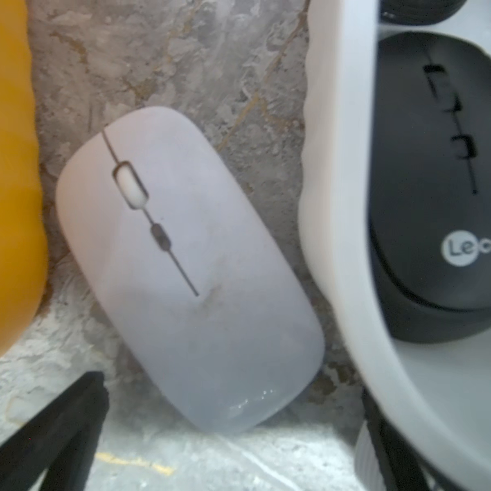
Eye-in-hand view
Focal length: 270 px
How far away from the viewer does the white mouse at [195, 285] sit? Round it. 10 centimeters.
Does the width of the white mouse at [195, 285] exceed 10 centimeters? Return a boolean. False
